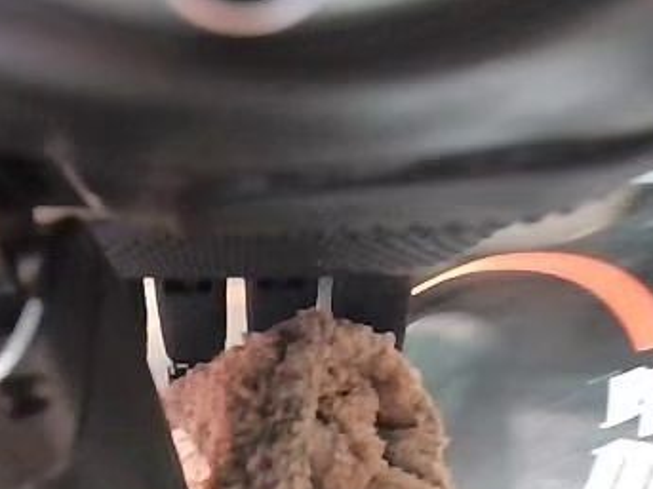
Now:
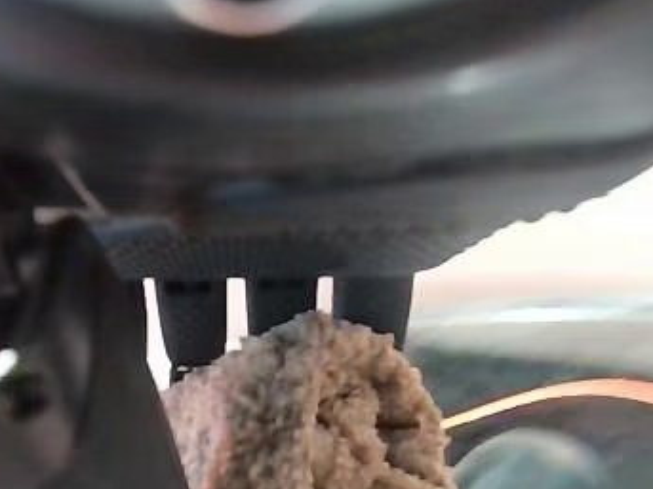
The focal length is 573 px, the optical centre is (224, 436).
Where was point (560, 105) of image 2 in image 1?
on the gripper
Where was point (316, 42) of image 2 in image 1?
on the gripper
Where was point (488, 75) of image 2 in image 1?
on the gripper
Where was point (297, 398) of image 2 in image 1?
moved
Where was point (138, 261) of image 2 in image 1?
on the gripper
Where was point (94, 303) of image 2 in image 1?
on the gripper
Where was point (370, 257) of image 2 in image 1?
on the gripper
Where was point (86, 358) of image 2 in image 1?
on the gripper
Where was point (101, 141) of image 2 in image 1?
on the gripper
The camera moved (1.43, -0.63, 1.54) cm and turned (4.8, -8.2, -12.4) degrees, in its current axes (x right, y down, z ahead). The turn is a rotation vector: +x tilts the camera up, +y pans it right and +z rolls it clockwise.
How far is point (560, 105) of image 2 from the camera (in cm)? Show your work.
In image 1: it moves with the camera, so can't triangulate
Estimated depth ≈ 4.9 cm
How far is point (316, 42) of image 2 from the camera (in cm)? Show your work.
In image 1: it moves with the camera, so can't triangulate
Estimated depth ≈ 4.4 cm
